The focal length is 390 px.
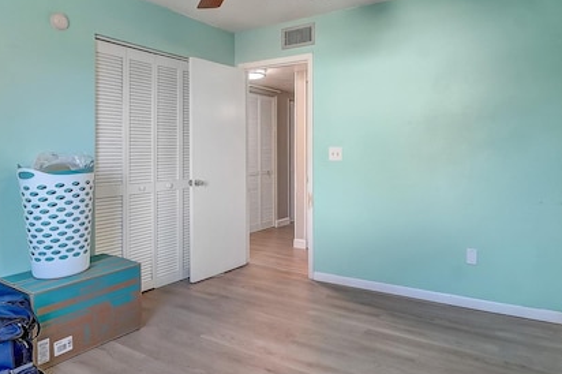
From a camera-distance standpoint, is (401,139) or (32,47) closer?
(32,47)

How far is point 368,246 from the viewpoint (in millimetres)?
3520

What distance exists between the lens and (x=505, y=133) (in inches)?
115

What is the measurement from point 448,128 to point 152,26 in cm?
257

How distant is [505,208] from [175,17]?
10.2ft

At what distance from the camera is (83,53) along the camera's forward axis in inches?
106

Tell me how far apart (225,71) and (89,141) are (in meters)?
1.55

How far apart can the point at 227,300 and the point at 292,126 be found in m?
4.21

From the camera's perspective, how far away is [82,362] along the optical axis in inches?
88.3

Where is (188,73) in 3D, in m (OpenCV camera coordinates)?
(-0.86, -1.06, 3.50)

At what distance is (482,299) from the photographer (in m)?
3.12

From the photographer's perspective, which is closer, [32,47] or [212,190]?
[32,47]

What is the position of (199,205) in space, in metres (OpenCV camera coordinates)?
(-0.76, 0.16, 3.60)

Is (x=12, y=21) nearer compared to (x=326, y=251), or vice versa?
(x=12, y=21)

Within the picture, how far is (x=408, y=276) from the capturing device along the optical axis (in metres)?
3.38

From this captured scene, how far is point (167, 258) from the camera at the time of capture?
141 inches

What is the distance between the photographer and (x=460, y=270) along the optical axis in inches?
125

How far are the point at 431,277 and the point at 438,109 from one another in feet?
4.39

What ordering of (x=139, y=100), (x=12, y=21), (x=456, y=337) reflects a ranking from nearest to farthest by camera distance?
1. (x=12, y=21)
2. (x=456, y=337)
3. (x=139, y=100)

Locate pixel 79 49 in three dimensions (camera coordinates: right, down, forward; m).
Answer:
(-1.46, -0.99, 2.67)

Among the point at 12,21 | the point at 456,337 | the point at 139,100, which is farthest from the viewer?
the point at 139,100

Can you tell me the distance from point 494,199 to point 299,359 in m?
1.83

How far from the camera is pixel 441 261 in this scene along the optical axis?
3.24 m
